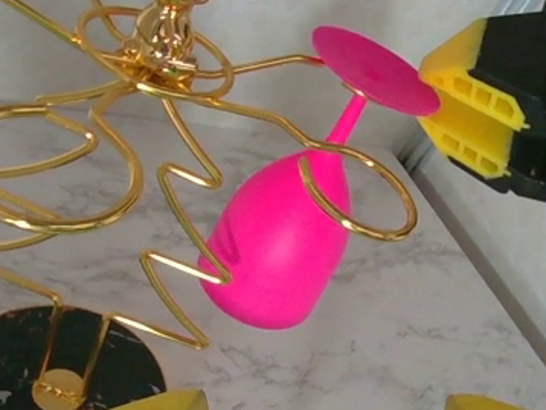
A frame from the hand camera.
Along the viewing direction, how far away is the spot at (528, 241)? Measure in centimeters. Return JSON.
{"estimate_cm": 79.3}
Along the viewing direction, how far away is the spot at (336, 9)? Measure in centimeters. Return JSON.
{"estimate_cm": 72.8}
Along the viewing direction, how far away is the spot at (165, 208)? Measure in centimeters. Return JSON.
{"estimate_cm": 64.0}
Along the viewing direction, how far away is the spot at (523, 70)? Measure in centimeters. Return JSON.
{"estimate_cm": 27.0}
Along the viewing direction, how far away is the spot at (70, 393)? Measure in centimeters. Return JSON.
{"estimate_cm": 42.0}
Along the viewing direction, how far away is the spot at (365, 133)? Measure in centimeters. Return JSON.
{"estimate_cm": 90.7}
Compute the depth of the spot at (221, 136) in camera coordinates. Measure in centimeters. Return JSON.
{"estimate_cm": 78.1}
